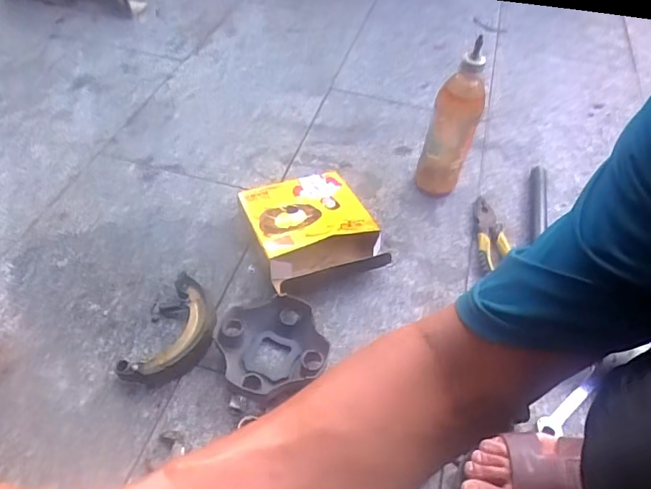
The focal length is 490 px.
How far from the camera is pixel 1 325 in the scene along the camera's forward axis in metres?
0.587

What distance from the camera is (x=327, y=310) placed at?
0.627 m

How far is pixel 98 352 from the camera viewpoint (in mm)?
574

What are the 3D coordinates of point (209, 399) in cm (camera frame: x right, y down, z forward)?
(-12.8, 17.1, 54.6)

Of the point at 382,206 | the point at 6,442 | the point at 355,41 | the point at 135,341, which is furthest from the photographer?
the point at 355,41

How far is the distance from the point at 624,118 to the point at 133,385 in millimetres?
886

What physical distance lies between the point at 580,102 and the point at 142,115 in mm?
785

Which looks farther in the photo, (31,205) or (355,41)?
(355,41)

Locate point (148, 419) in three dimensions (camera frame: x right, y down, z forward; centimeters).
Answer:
(-18.8, 18.6, 52.7)

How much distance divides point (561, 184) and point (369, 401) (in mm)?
635

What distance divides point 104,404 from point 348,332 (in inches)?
11.18

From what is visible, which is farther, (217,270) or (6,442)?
(217,270)

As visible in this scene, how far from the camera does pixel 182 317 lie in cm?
60.5

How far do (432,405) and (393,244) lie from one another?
42.6 cm

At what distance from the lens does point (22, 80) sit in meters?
1.024

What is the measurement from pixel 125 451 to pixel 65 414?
0.268 ft

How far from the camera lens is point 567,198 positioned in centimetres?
76.7

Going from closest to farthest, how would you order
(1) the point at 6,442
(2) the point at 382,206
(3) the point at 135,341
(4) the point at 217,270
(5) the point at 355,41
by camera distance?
(1) the point at 6,442
(3) the point at 135,341
(4) the point at 217,270
(2) the point at 382,206
(5) the point at 355,41

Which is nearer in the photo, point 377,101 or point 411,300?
point 411,300

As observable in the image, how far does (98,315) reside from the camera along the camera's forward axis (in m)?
0.608

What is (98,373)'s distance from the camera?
0.556m

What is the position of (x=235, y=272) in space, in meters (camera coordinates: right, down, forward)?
(-0.119, 0.037, 0.650)

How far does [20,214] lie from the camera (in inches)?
27.75
